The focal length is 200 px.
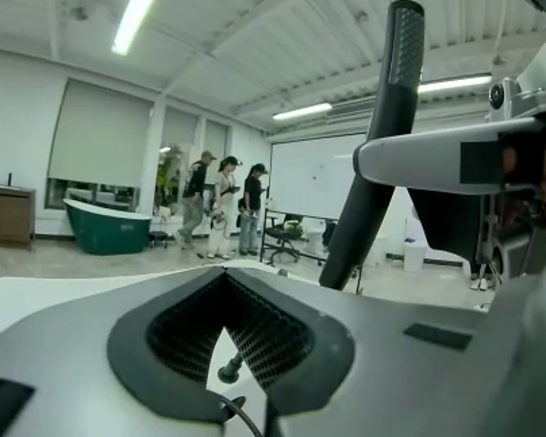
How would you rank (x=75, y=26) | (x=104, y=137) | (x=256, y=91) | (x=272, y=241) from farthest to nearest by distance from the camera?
(x=272, y=241), (x=256, y=91), (x=104, y=137), (x=75, y=26)

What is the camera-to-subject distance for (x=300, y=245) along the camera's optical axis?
4.333 m

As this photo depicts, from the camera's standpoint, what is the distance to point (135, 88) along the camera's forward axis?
2398 millimetres

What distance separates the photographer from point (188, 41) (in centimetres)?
169.8

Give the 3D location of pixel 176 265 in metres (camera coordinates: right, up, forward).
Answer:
(-1.222, -0.668, 2.501)

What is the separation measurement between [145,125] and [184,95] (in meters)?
0.916

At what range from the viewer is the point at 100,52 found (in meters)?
1.499

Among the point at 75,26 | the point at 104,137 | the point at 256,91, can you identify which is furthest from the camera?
the point at 256,91

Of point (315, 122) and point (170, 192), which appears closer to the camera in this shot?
point (170, 192)

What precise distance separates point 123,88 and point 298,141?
2924mm

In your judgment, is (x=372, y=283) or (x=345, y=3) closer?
(x=345, y=3)

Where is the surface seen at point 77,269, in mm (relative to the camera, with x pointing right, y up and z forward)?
(-2007, -695, 1594)

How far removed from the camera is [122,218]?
218.9cm

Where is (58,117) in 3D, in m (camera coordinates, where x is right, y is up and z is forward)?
(-3.011, 1.302, 1.622)

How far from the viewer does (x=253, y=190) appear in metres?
3.223

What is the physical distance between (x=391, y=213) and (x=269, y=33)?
362.2cm

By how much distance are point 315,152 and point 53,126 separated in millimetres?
3605

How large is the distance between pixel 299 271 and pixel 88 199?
3.371m

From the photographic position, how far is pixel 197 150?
144.25 inches

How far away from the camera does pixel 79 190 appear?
2.185 meters

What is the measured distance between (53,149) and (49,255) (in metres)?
1.531

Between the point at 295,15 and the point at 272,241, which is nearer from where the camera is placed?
the point at 295,15

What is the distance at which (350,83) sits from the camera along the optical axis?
8.152 ft
